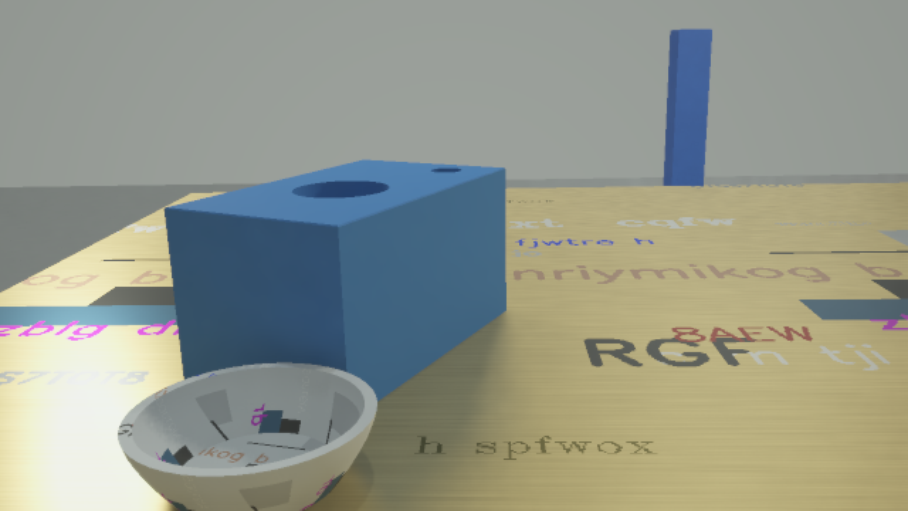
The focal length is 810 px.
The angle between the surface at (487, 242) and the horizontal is 90°.
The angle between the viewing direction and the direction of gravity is 75°.
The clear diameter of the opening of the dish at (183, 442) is 6.3 centimetres.
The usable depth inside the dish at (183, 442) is 1.8 centimetres.
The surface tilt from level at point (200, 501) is 60°.
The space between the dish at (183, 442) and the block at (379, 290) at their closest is 0.5 centimetres.
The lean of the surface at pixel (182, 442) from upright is 33°.
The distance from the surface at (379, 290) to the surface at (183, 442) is 7.7 centimetres.
